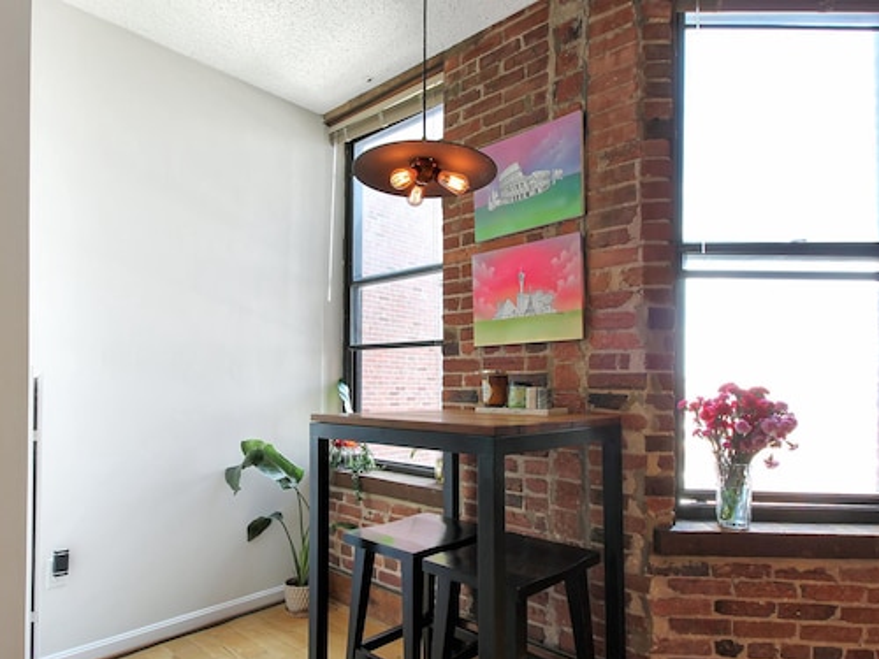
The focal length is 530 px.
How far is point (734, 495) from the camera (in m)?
1.871
